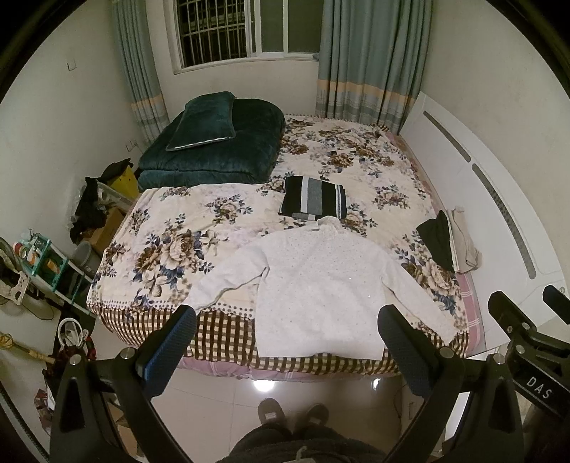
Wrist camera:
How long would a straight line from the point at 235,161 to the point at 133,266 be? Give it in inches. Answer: 28.2 inches
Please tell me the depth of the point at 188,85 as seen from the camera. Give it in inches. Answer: 64.0 inches
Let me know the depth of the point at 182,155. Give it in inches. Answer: 43.1 inches
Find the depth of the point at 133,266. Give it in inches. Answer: 31.9 inches
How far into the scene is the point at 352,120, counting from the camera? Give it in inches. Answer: 68.9 inches
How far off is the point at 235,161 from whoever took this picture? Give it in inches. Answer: 41.9 inches
